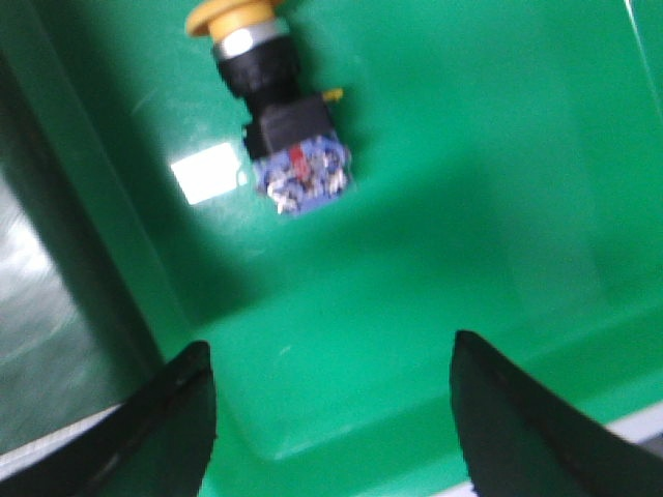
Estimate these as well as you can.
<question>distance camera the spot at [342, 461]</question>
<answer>22.7 centimetres.</answer>
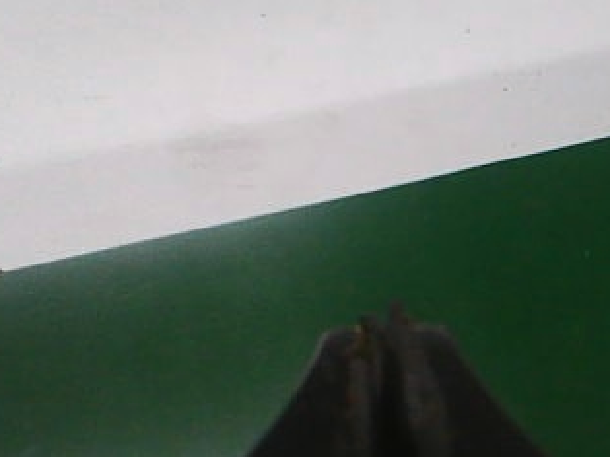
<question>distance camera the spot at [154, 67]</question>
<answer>40.5 centimetres.</answer>
